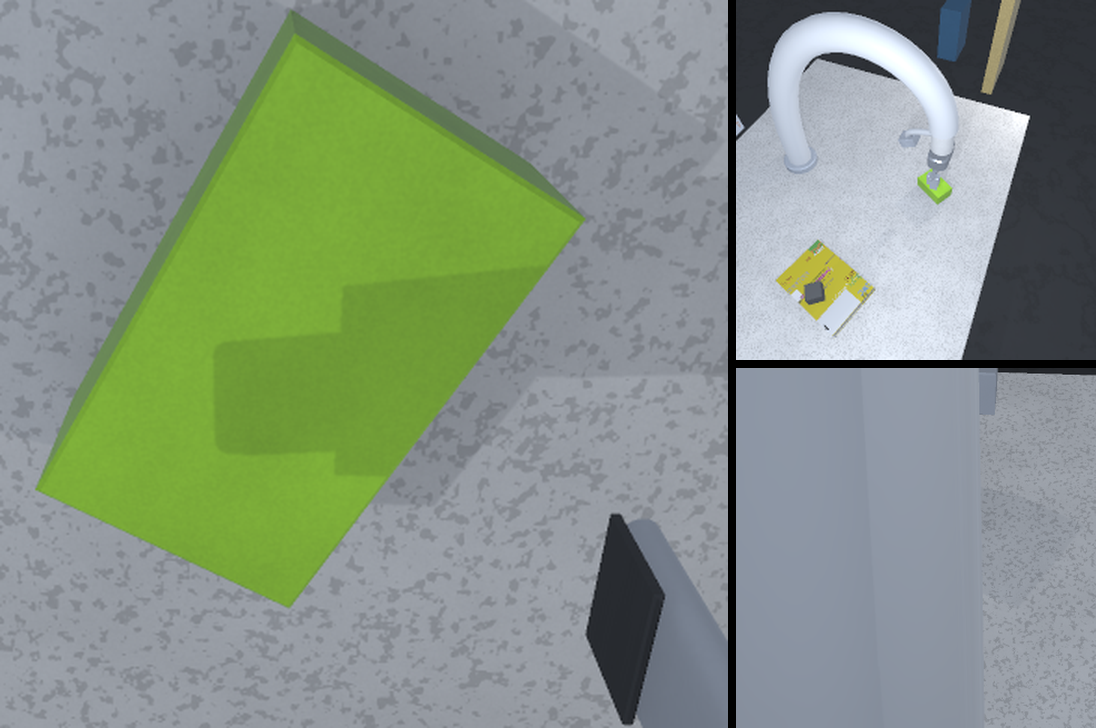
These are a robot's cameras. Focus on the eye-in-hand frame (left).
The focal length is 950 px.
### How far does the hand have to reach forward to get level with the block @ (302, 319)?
About 39 mm, forward only.

